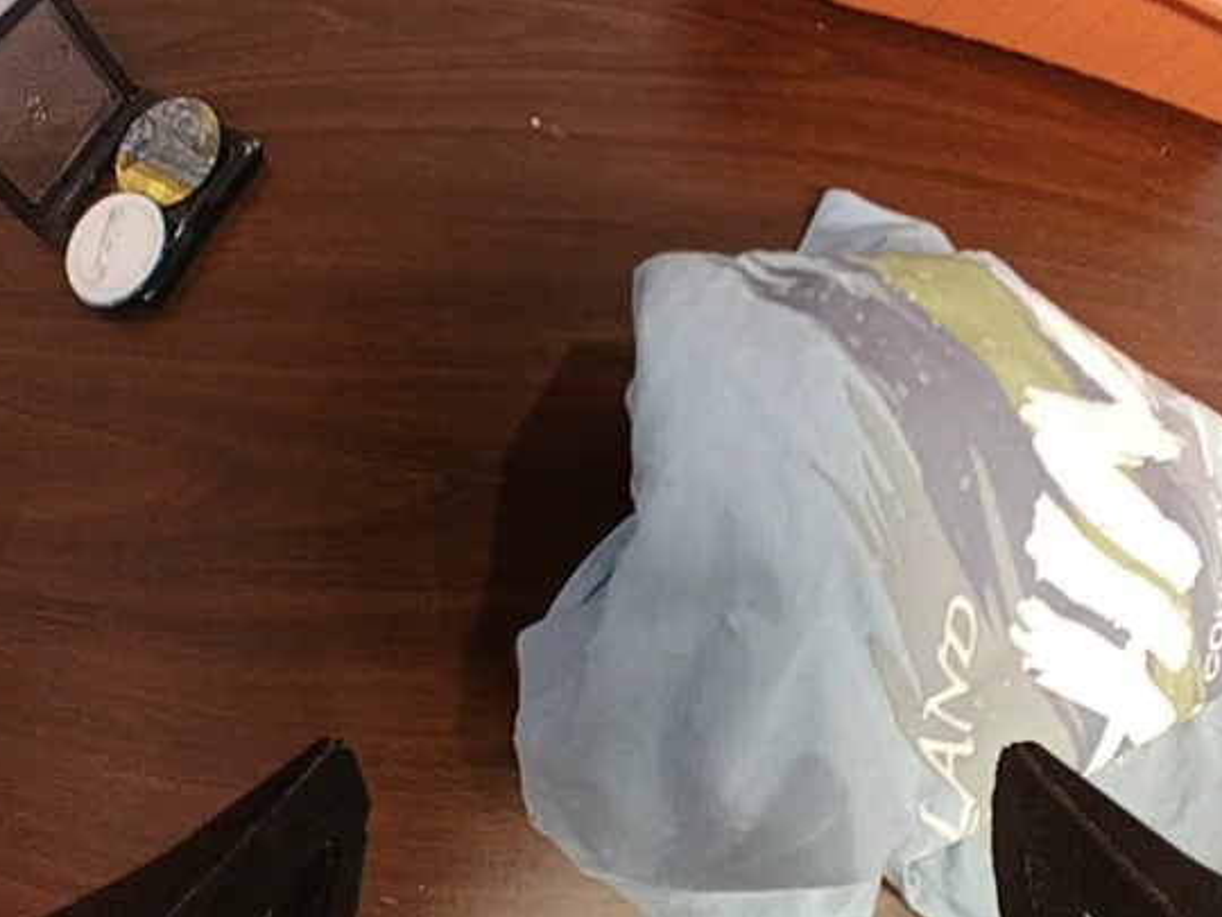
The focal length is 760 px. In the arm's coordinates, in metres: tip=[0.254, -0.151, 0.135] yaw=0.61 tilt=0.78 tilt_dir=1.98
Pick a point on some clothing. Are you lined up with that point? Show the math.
Clothing: pixel (931, 535)
Going straight down, the gripper lands at: (629, 753)
Gap right in the picture ≈ 0.066 m
Gap up in the picture ≈ 0.044 m
Picture right, in the arm's axes = (cos(yaw), sin(yaw)) = (cos(0.61), sin(0.61)) = (0.820, 0.573)
Picture up, in the arm's axes = (-sin(yaw), cos(yaw)) = (-0.573, 0.820)
Move = gap right × picture right + gap up × picture up = 0.066 × (0.820, 0.573) + 0.044 × (-0.573, 0.820) = (0.029, 0.074) m
Target = tip + move = (0.254, -0.151) + (0.029, 0.074) = (0.283, -0.077) m
Distance to move = √(0.029² + 0.074²) = 0.079 m
Lined up (within 0.02 m)? 0.079 ≥ 0.02, so no
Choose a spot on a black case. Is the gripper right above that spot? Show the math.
Black case: pixel (87, 82)
Going straight down, the gripper lands at: (629, 753)
Gap right in the picture ≈ -0.210 m
Gap up in the picture ≈ 0.204 m
Picture right, in the arm's axes = (cos(yaw), sin(yaw)) = (cos(0.61), sin(0.61)) = (0.820, 0.573)
Picture up, in the arm's axes = (-sin(yaw), cos(yaw)) = (-0.573, 0.820)
Move = gap right × picture right + gap up × picture up = -0.210 × (0.820, 0.573) + 0.204 × (-0.573, 0.820) = (-0.289, 0.047) m
Target = tip + move = (0.254, -0.151) + (-0.289, 0.047) = (-0.035, -0.104) m
Distance to move = √((-0.289)² + 0.047²) = 0.293 m
Lined up (within 0.02 m)? 0.293 ≥ 0.02, so no
